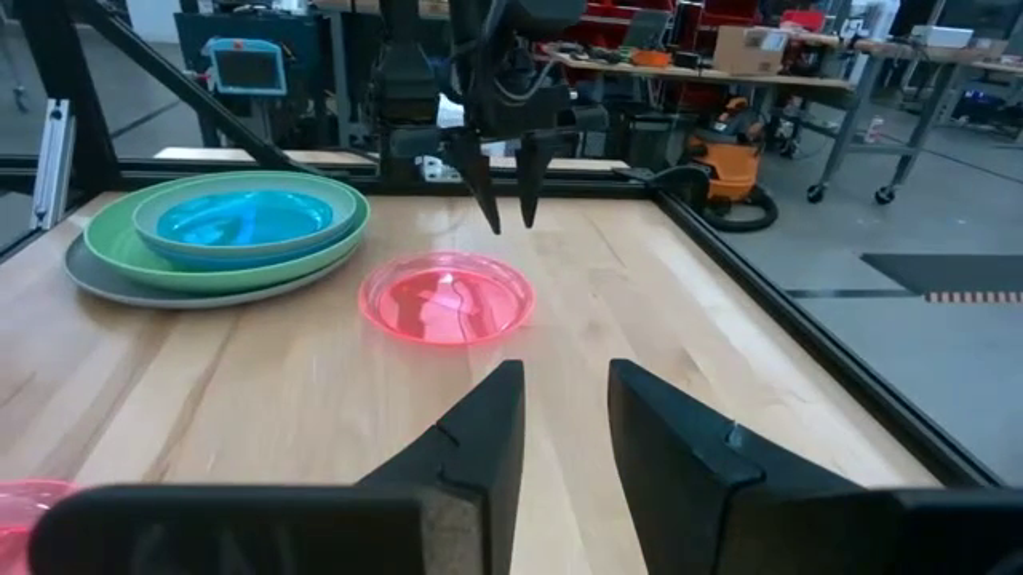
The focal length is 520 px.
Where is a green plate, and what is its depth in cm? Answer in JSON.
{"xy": [115, 245], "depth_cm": 45.9}
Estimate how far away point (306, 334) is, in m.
0.42
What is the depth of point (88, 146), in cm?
59.8
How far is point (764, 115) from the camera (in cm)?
322.3
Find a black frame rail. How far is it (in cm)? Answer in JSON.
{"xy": [101, 174], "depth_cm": 61.8}
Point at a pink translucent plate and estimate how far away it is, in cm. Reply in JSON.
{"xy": [445, 297], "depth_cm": 48.4}
